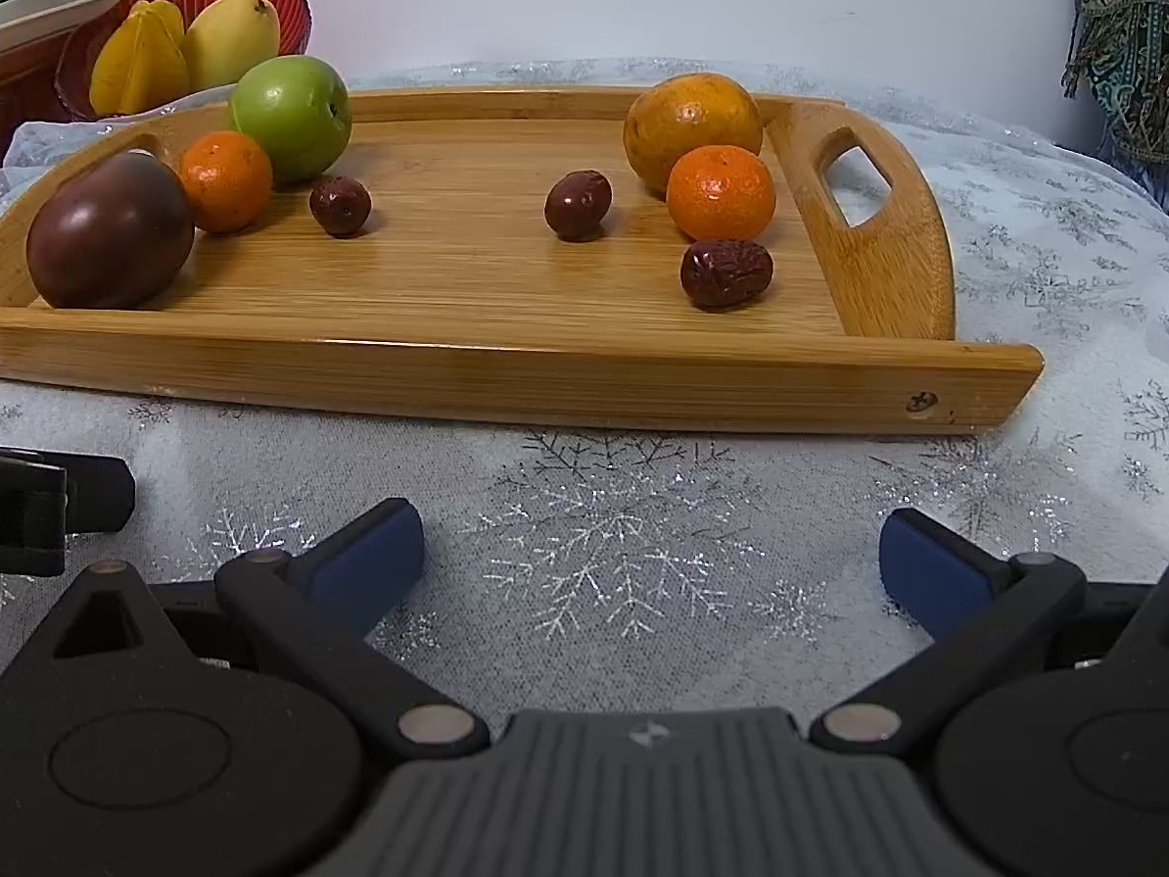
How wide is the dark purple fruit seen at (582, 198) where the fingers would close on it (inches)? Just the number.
0.8
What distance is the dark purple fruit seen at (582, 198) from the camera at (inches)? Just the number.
9.5
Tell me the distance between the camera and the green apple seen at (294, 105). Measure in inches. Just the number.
10.4
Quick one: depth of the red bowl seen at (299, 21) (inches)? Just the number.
19.0
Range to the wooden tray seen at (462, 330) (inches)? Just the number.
6.5
